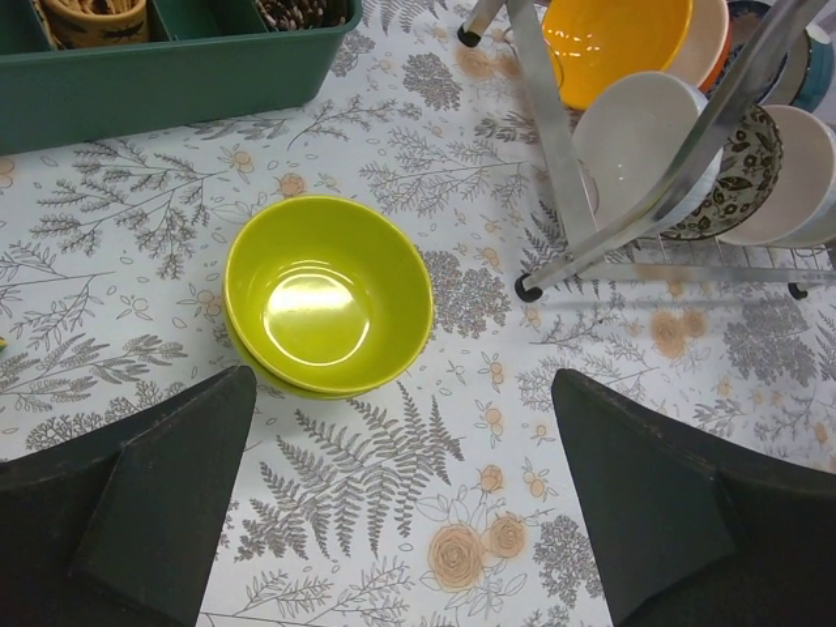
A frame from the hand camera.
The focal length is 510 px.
Query: Can you see if the white bowl at (x=797, y=218) is left of the fingertips? Return a boolean.
Result: false
Query: Is the gripper to the left of the lime-green bowl at (x=329, y=293) in the image? Return a boolean.
Result: false
Query: In the approach direction, what's the distance between the fingertips and the white bowl at (x=797, y=218) in metres? A rough figure will do.
Result: 0.25 m
Query: What's the distance to the lime-green bowl at (x=329, y=293) from the camera position in metres? A rough figure will do.
Result: 0.31 m
